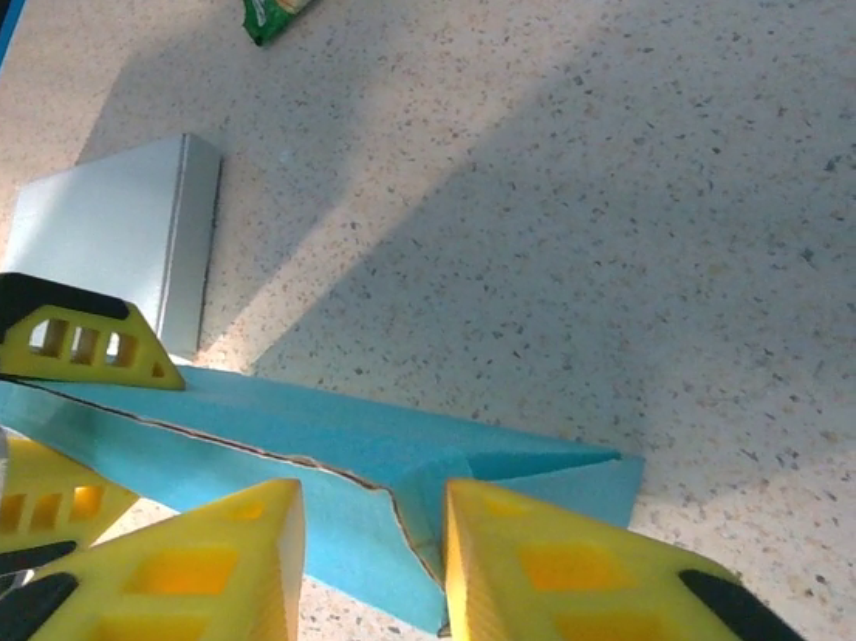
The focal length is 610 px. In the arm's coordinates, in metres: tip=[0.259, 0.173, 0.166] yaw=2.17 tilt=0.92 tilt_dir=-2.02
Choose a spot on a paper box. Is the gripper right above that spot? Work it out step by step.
Paper box: pixel (330, 442)
Where the gripper would land: (386, 508)
Offset right in the image ≈ -0.020 m
Offset up in the image ≈ 0.011 m
Image right, in the arm's axes = (cos(yaw), sin(yaw)) = (cos(2.17), sin(2.17)) = (-0.564, 0.826)
Image up, in the arm's axes = (-sin(yaw), cos(yaw)) = (-0.826, -0.564)
Move = offset right × image right + offset up × image up = -0.020 × (-0.564, 0.826) + 0.011 × (-0.826, -0.564) = (0.002, -0.023) m
New position = tip + move = (0.259, 0.173) + (0.002, -0.023) = (0.261, 0.150) m
Length of the move = √(0.002² + (-0.023)²) = 0.023 m
Lined up (within 0.02 m)? 0.023 ≥ 0.02, so no
